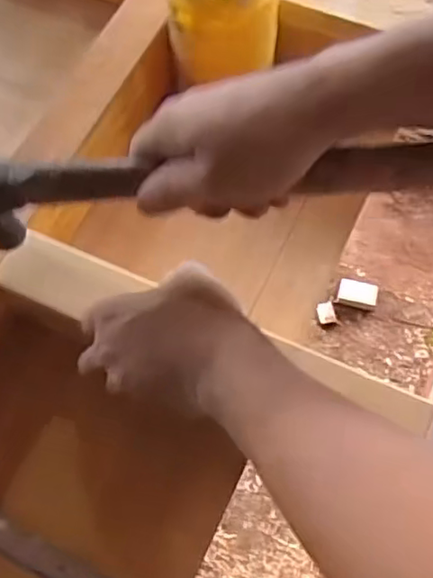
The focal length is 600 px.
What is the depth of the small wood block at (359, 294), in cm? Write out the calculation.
Edges: (336, 289), (377, 298)
Actual size ≈ 10.0 cm
Size in pixels = √((377 − 336)² + (298 − 289)²) = 42 px
Distance = focal length × actual size ÷ size in pixels = 600 × 10.0 ÷ 42 = 142.9 cm
